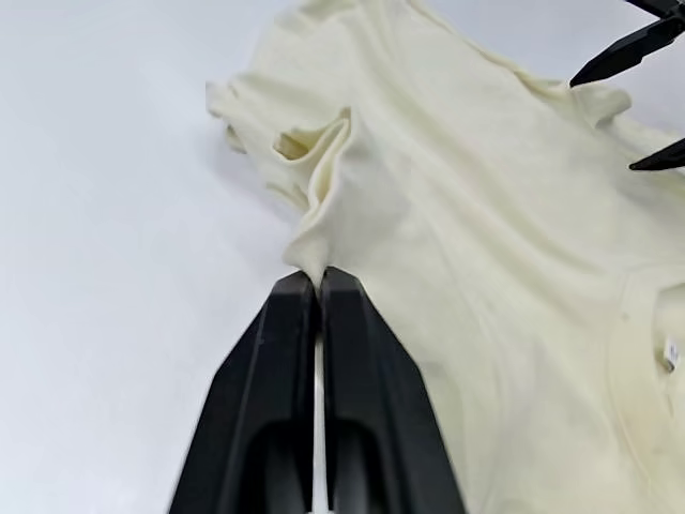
(1) What distance separates point x=273, y=319 from the camera?
[a] 1.8 inches
[b] 2.7 inches
[c] 1.3 inches
Solution: b
(2) Can you tell how far point x=423, y=18 is from the camera?
[a] 13.3 inches
[b] 23.0 inches
[c] 7.7 inches
Solution: a
(3) What distance separates point x=256, y=102 from point x=553, y=82?
[a] 11.0 inches
[b] 2.1 inches
[c] 6.3 inches
[d] 3.6 inches
Solution: a
(4) What's the depth of point x=358, y=282 in this frame?
[a] 6.3 inches
[b] 3.2 inches
[c] 12.3 inches
Solution: b
(5) Looking at this photo, would you say point x=214, y=206 is nearer to the camera than point x=122, y=383?
[a] No
[b] Yes
Solution: a
(6) Any idea how far point x=423, y=18 is from point x=122, y=383?
[a] 16.1 inches
[b] 26.4 inches
[c] 9.8 inches
Solution: a
